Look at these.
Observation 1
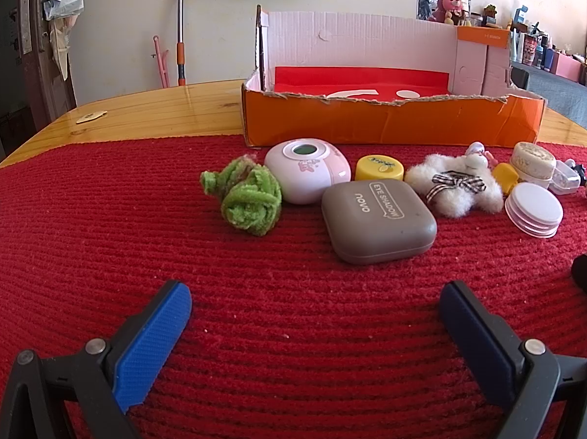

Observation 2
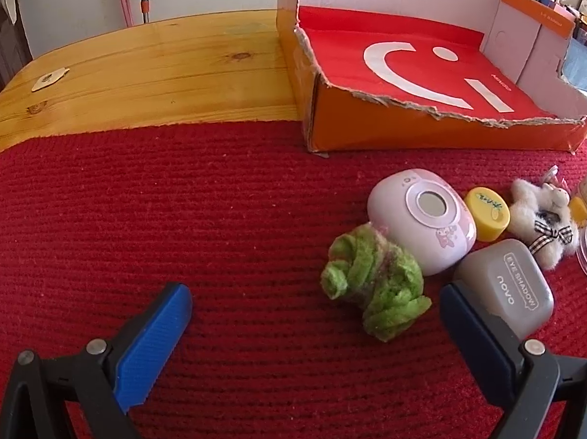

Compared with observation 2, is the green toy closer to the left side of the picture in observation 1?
Yes.
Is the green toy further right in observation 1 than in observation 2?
No.
